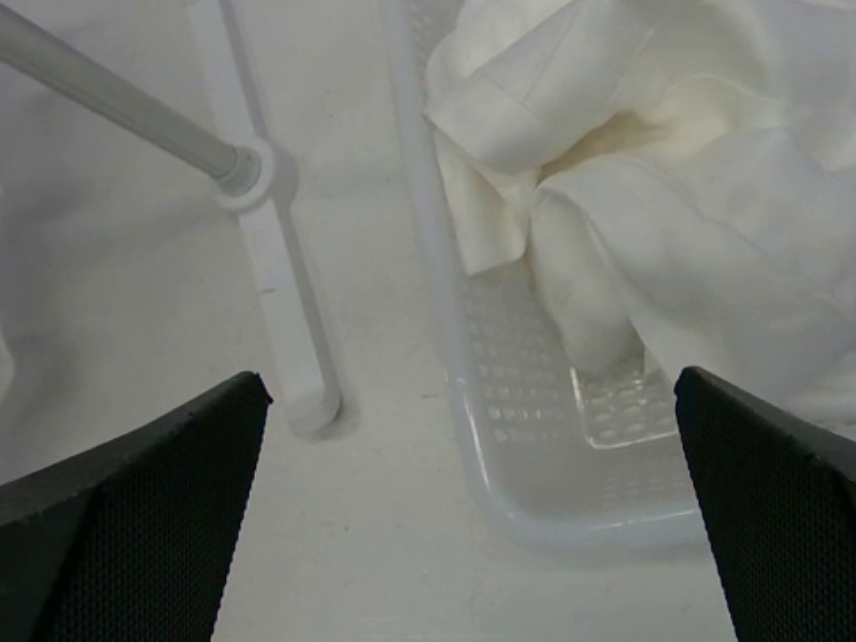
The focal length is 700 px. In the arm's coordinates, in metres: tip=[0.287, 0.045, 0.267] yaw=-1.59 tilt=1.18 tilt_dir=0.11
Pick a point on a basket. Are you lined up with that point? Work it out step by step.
Basket: at (572, 458)
Spot straight below the gripper: (619, 439)
Gap right in the picture ~ -0.022 m
Gap up in the picture ~ -0.010 m
Picture right, in the arm's axes = (cos(yaw), sin(yaw)) = (cos(-1.59), sin(-1.59)) = (-0.019, -1.000)
Picture up, in the arm's axes = (-sin(yaw), cos(yaw)) = (1.000, -0.019)
Move = gap right * picture right + gap up * picture up = -0.022 * (-0.019, -1.000) + (-0.010) * (1.000, -0.019) = (-0.010, 0.022) m
New position = tip + move = (0.287, 0.045) + (-0.010, 0.022) = (0.277, 0.067) m
Length of the move = sqrt((-0.010)**2 + 0.022**2) = 0.024 m
Lined up (within 0.02 m)? 0.024 >= 0.02, so no
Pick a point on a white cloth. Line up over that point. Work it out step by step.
White cloth: at (669, 108)
Spot straight below the gripper: (619, 439)
Gap right in the picture ~ 0.043 m
Gap up in the picture ~ 0.147 m
Picture right, in the arm's axes = (cos(yaw), sin(yaw)) = (cos(-1.59), sin(-1.59)) = (-0.019, -1.000)
Picture up, in the arm's axes = (-sin(yaw), cos(yaw)) = (1.000, -0.019)
Move = gap right * picture right + gap up * picture up = 0.043 * (-0.019, -1.000) + 0.147 * (1.000, -0.019) = (0.146, -0.046) m
New position = tip + move = (0.287, 0.045) + (0.146, -0.046) = (0.433, -0.001) m
Length of the move = sqrt(0.146**2 + (-0.046)**2) = 0.153 m
Already lined up (within 0.02 m)? 0.153 >= 0.02, so no
